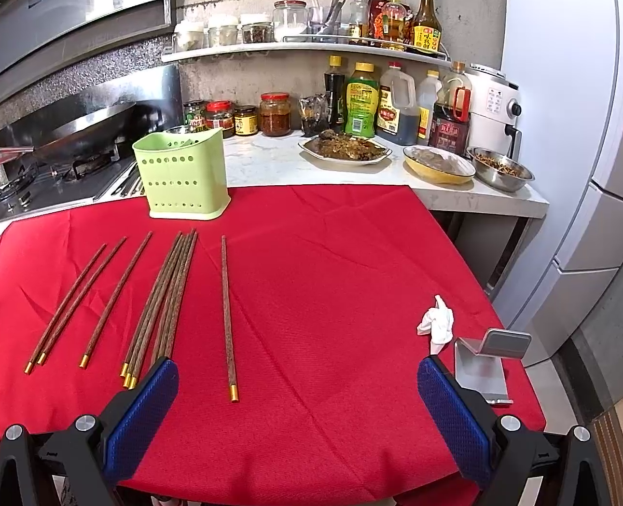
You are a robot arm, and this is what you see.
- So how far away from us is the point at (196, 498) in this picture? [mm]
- I'd estimate 167 millimeters.
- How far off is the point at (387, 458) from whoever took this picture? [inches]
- The point at (387, 458) sits about 7.9 inches away.
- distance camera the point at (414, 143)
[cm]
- Maybe 85.3 centimeters.
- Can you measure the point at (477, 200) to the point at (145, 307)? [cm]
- It comes to 70.8 centimeters.
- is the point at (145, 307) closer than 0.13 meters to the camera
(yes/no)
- no
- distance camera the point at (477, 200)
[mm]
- That's 633 millimeters.
